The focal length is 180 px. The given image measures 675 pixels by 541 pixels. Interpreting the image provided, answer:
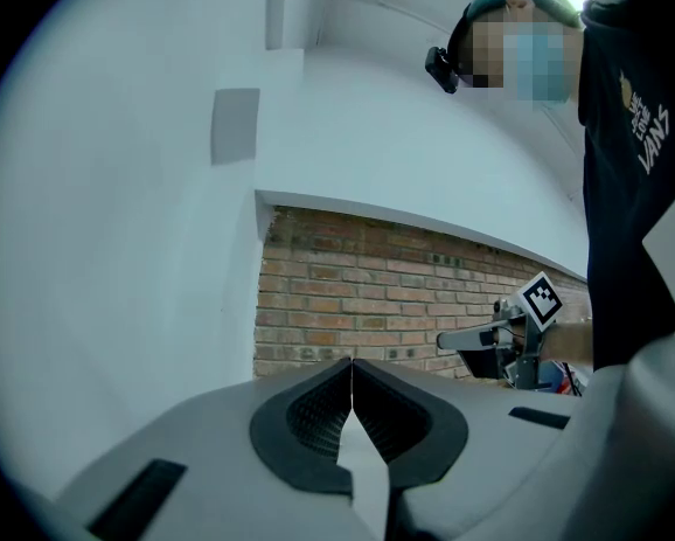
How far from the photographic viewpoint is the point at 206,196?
43.5 centimetres

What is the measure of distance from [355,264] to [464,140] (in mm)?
1073

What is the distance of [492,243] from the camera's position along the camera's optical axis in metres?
0.73

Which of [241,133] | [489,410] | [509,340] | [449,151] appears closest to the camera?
[489,410]

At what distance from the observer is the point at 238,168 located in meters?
0.47

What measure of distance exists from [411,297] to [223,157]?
850 mm

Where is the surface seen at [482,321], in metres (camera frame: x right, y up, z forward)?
(0.745, -0.264, 0.720)

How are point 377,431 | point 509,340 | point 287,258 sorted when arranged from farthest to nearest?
1. point 287,258
2. point 509,340
3. point 377,431

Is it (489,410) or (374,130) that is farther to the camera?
(374,130)

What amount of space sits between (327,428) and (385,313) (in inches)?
24.46

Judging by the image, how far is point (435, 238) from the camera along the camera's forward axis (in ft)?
2.53

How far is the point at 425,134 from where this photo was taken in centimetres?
72.8

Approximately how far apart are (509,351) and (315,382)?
28.5 cm

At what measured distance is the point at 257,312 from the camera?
1.930 ft

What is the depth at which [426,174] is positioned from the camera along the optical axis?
0.66m

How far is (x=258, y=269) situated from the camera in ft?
2.01

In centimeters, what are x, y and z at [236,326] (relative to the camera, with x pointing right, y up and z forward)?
(-29.2, -15.9, 46.2)

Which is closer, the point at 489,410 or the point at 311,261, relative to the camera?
the point at 489,410

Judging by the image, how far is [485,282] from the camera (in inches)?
30.48

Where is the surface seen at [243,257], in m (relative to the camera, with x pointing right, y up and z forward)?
(-0.283, 0.040, 0.504)

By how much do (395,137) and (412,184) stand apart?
10.85 inches

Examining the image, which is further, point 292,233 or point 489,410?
point 292,233

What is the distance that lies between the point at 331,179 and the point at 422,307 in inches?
24.24
